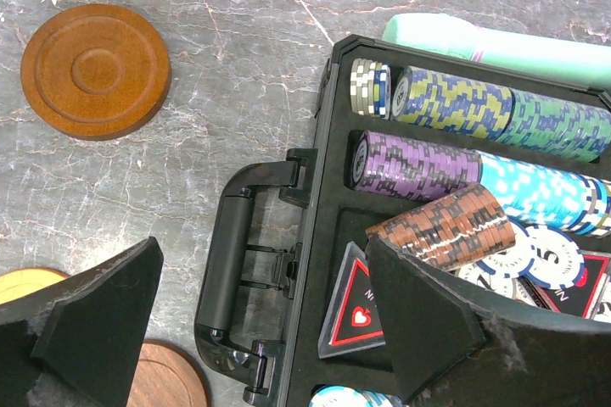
Question: How far apart are the jaw tips and the teal tube?
Answer: 12.6 inches

Question: What forward advance puts the fingertips level with the brown saucer at column 95, row 59?
Answer: 7.2 inches

Question: State whether the brown saucer at column 95, row 59 appears left or right of the gripper.
Answer: left

